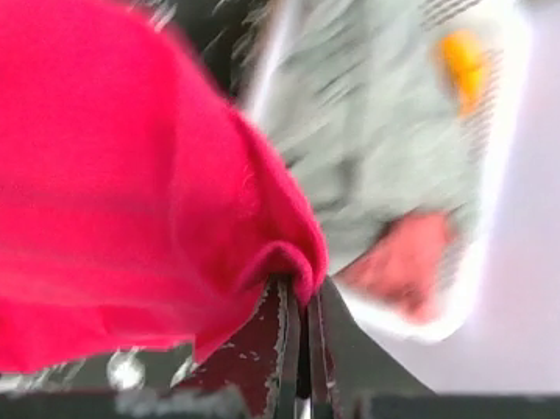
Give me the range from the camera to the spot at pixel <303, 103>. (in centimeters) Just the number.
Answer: 45.0
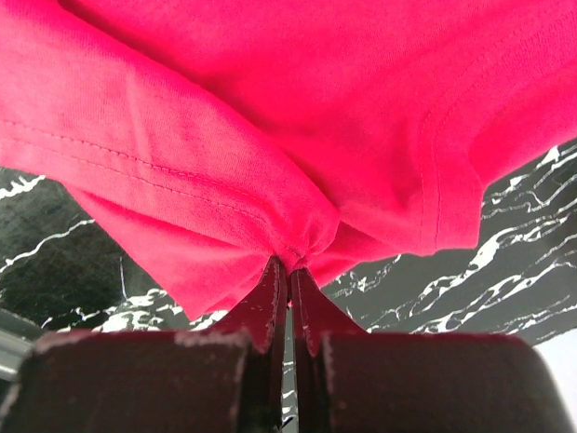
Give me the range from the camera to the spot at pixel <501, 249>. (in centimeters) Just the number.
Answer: 22.7
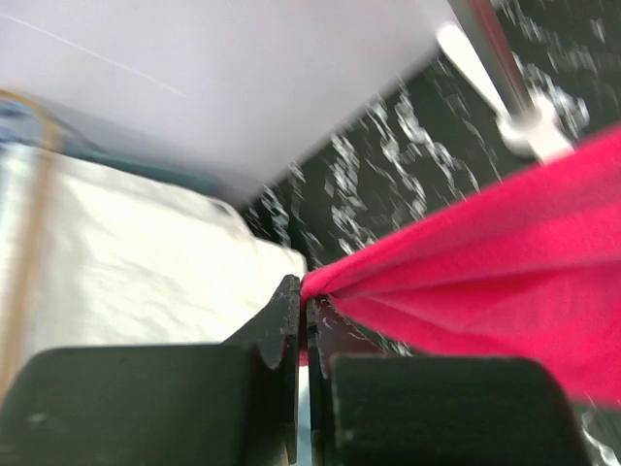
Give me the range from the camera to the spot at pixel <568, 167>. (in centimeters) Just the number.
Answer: 11.7
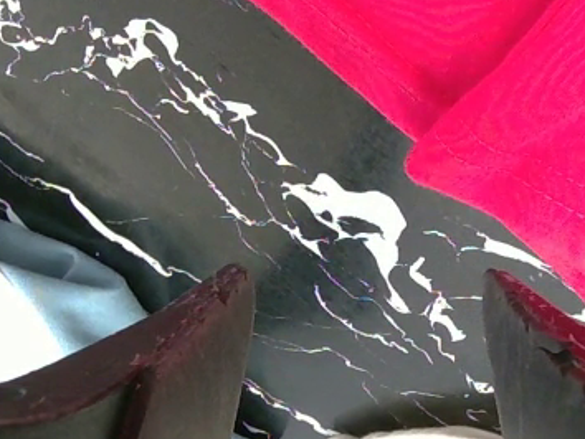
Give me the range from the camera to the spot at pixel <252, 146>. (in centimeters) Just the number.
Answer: 19.6
